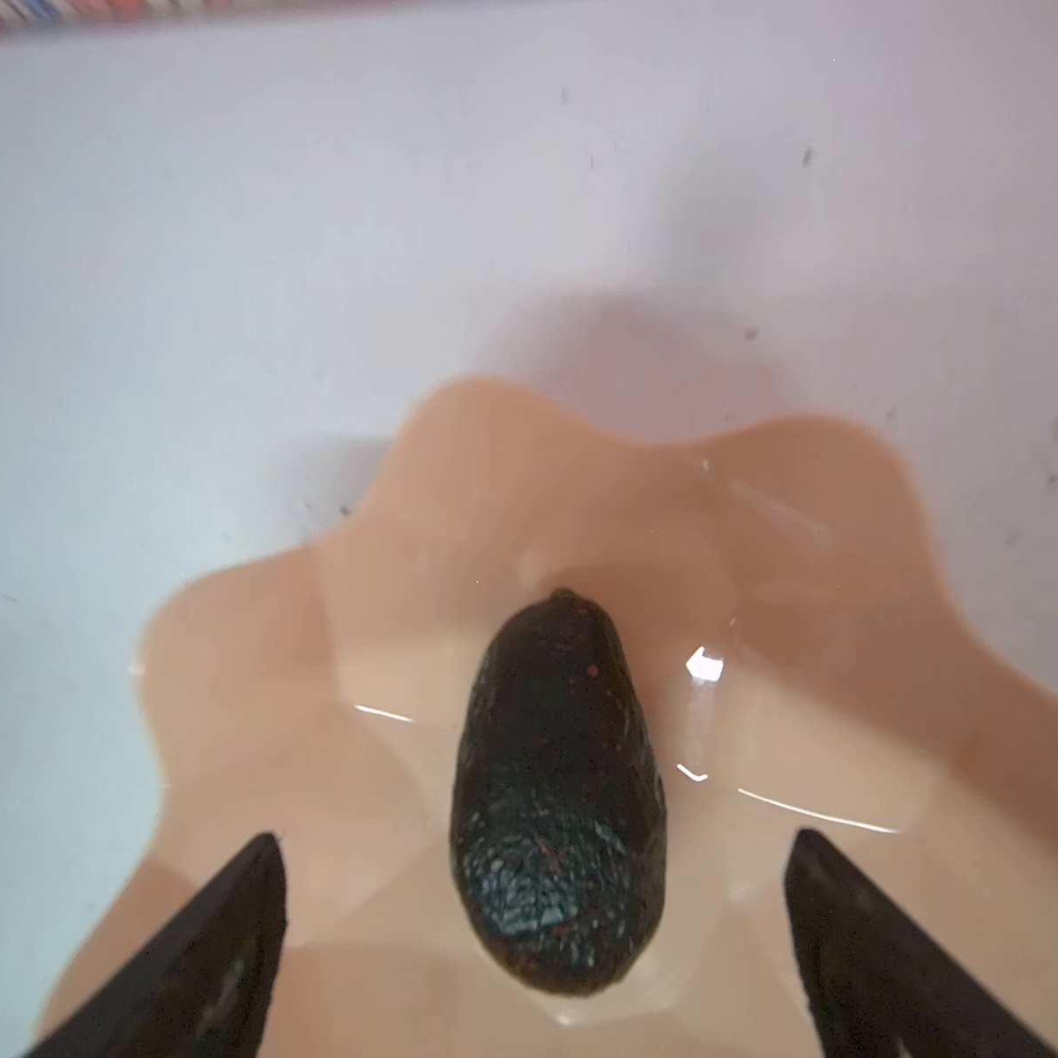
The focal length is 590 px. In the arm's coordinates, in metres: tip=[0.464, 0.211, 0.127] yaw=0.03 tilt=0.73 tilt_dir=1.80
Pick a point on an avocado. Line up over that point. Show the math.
Avocado: pixel (556, 824)
Spot straight below the gripper: (560, 804)
Error right in the image ≈ -0.001 m
Error up in the image ≈ -0.004 m
Image right, in the arm's axes = (cos(yaw), sin(yaw)) = (cos(0.03), sin(0.03)) = (1.000, 0.030)
Image up, in the arm's axes = (-sin(yaw), cos(yaw)) = (-0.030, 1.000)
Move = error right × image right + error up × image up = -0.001 × (1.000, 0.030) + (-0.004) × (-0.030, 1.000) = (-0.001, -0.004) m
New position = tip + move = (0.464, 0.211) + (-0.001, -0.004) = (0.463, 0.207) m
Length of the move = √((-0.001)² + (-0.004)²) = 0.004 m
Lined up before moving (within 0.02 m)? 0.004 < 0.02, so yes
